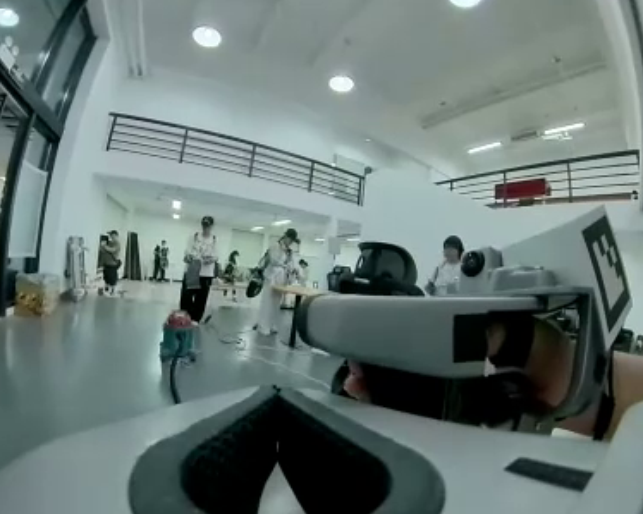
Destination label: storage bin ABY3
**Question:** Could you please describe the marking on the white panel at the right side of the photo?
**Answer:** A black-and-white, blocky square marker

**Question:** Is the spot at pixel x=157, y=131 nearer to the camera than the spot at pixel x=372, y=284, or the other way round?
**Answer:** the spot at pixel x=372, y=284

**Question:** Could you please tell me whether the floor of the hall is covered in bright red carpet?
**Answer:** No, the floor is a smooth grey surface.

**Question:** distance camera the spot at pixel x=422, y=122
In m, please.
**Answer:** about 7.46 metres

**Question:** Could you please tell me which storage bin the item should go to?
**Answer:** The item should go to storage bin ABY3.

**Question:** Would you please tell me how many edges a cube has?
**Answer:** A cube has twelve edges.

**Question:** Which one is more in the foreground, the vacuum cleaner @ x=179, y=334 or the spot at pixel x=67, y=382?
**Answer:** the spot at pixel x=67, y=382

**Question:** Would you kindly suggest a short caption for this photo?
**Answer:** Gripper's view of a busy, high-ceilinged hall

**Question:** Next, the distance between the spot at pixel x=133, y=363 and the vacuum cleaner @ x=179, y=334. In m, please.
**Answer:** about 0.53 metres

